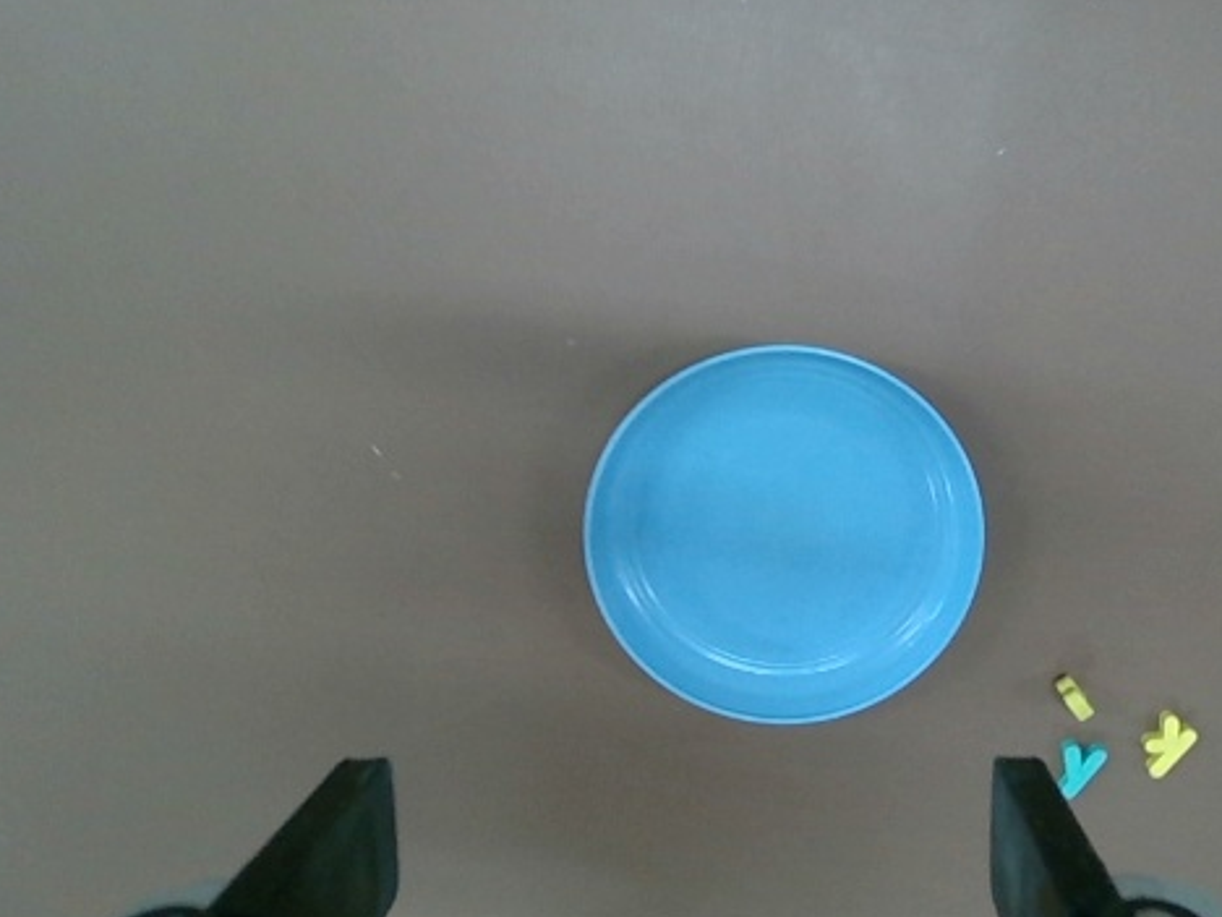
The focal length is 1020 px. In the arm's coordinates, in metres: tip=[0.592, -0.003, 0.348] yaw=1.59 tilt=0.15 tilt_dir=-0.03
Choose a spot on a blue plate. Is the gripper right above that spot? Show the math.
Blue plate: pixel (784, 518)
Going straight down, the gripper lands at: (743, 363)
Gap right in the picture ≈ 0.019 m
Gap up in the picture ≈ -0.082 m
Picture right, in the arm's axes = (cos(yaw), sin(yaw)) = (cos(1.59), sin(1.59)) = (-0.019, 1.000)
Picture up, in the arm's axes = (-sin(yaw), cos(yaw)) = (-1.000, -0.019)
Move = gap right * picture right + gap up * picture up = 0.019 * (-0.019, 1.000) + (-0.082) * (-1.000, -0.019) = (0.082, 0.021) m
Goal = tip + move = (0.592, -0.003) + (0.082, 0.021) = (0.674, 0.018) m
Length of the move = sqrt(0.082^2 + 0.021^2) = 0.085 m
Lined up (within 0.02 m)? 0.085 >= 0.02, so no
